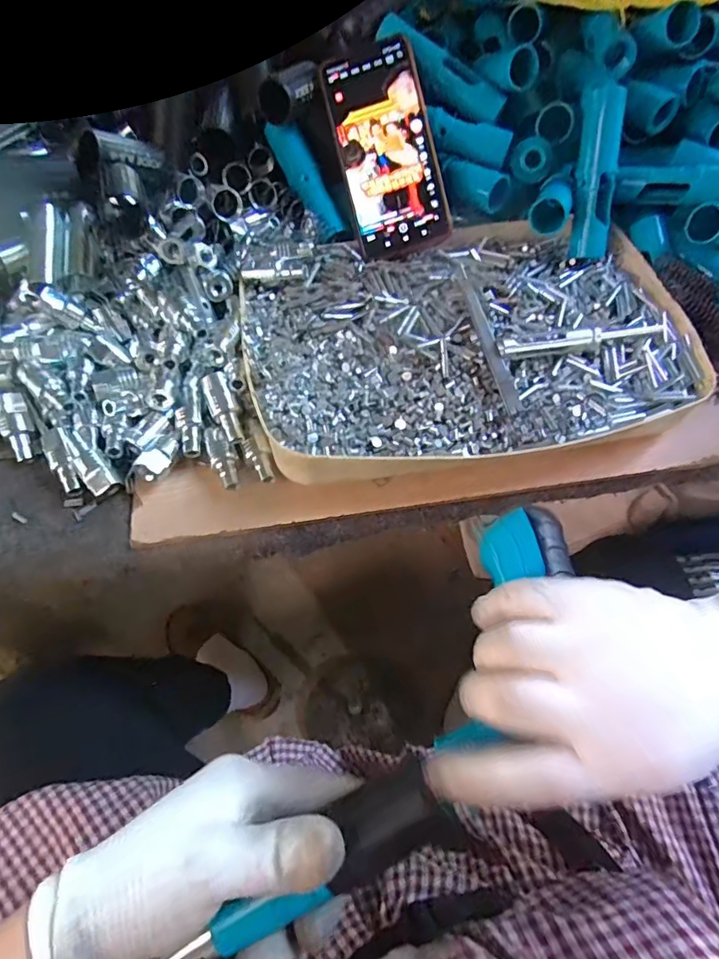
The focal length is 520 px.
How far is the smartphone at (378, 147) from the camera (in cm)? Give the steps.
Opposite edges: (363, 46), (412, 252)
Real size parallel to the image plane ≈ 17.4 cm
Apparent size = √((412 − 363)² + (252 − 46)²) = 212 px
Distance = focal length × real size ÷ apparent size = 520 × 17.4 ÷ 212 = 42.7 cm
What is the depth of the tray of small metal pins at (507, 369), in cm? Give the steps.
Opposite edges: (246, 381), (702, 342)
Real size parallel to the image plane ≈ 36.4 cm
Apparent size = √((702 − 246)² + (381 − 342)²) = 458 px
Distance = focal length × real size ÷ apparent size = 520 × 36.4 ÷ 458 = 41.3 cm
